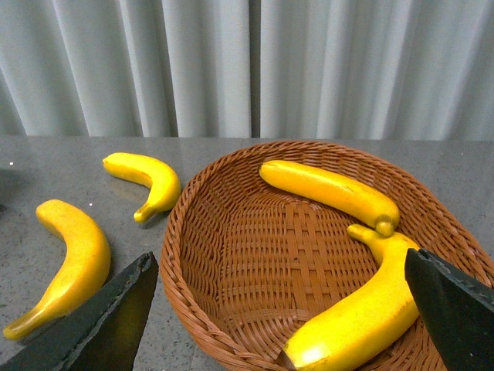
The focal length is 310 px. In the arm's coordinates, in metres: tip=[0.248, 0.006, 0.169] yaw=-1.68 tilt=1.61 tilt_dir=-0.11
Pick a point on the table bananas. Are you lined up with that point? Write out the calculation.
Table bananas: at (150, 176)
Spot straight below the gripper: below the image
Gap right in the image ≈ -0.141 m
Gap up in the image ≈ 0.297 m
Image right, in the arm's axes = (cos(yaw), sin(yaw)) = (cos(-1.68), sin(-1.68)) = (-0.109, -0.994)
Image up, in the arm's axes = (-sin(yaw), cos(yaw)) = (0.994, -0.109)
Move = gap right × image right + gap up × image up = -0.141 × (-0.109, -0.994) + 0.297 × (0.994, -0.109) = (0.311, 0.108) m
Target = tip + move = (0.248, 0.006) + (0.311, 0.108) = (0.559, 0.114) m
Length of the move = √(0.311² + 0.108²) = 0.329 m
Lined up (within 0.02 m)? 0.329 ≥ 0.02, so no
